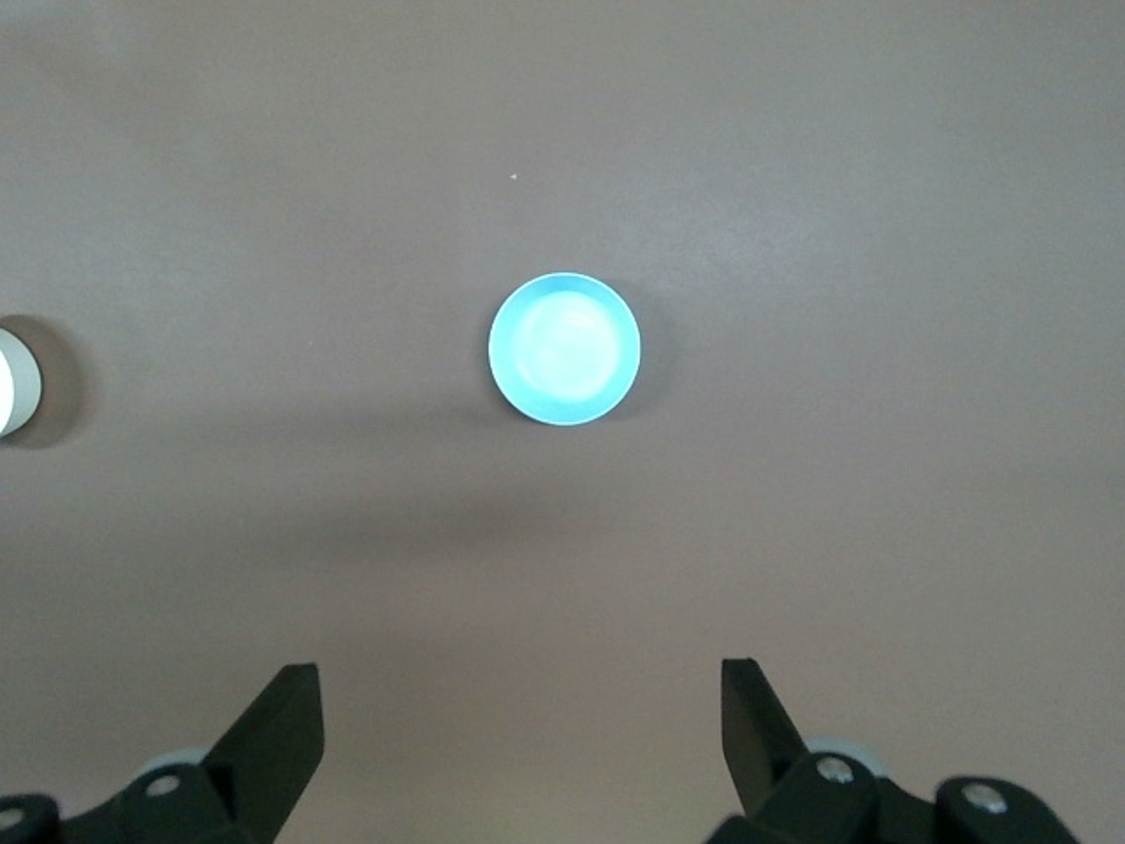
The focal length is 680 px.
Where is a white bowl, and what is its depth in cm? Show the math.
Pixel: (16, 378)
Endpoints: (21, 340), (21, 428)
Apparent size = 428 - 340 = 88 px
Physical size ≈ 7.6 cm
Depth = focal length · physical size / apparent size = 680 · 7.6 / 88 = 58.7 cm
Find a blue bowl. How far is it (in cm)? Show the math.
Pixel: (565, 349)
Endpoints: (487, 349), (640, 349)
Apparent size = 640 - 487 = 153 px
Physical size ≈ 12.2 cm
Depth = focal length · physical size / apparent size = 680 · 12.2 / 153 = 54.2 cm
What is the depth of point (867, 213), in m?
0.551
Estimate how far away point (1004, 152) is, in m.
0.538
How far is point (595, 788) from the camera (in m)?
0.647
